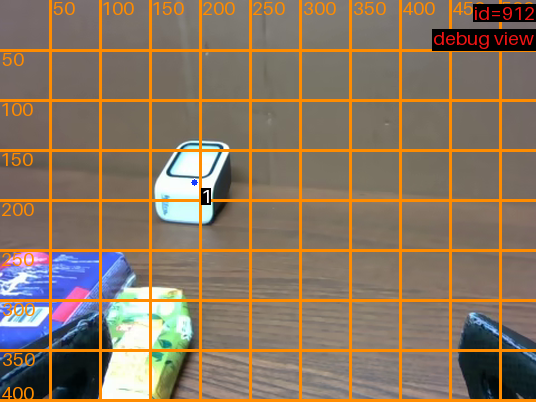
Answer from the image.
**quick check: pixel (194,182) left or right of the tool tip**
left

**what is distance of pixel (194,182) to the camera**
51.3cm

